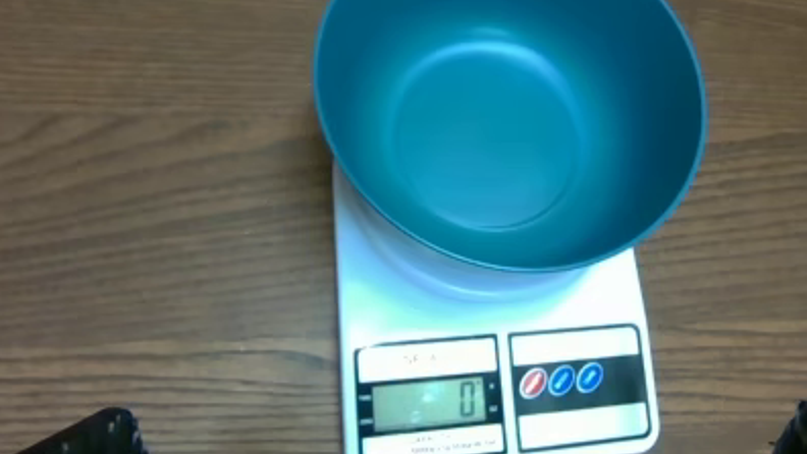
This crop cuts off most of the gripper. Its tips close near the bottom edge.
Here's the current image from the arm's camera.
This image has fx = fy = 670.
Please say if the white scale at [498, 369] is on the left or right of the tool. right
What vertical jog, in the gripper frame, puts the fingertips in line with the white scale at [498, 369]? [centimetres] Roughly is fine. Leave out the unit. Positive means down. 13
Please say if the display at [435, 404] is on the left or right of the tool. left
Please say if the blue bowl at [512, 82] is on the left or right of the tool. right
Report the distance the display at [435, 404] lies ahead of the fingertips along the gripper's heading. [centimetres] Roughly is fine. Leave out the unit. 17
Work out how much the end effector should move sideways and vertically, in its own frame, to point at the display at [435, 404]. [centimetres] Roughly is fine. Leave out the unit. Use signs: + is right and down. [-2, 14]
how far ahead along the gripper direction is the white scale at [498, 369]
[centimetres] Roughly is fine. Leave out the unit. 18
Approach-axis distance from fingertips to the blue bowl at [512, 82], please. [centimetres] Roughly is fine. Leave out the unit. 27
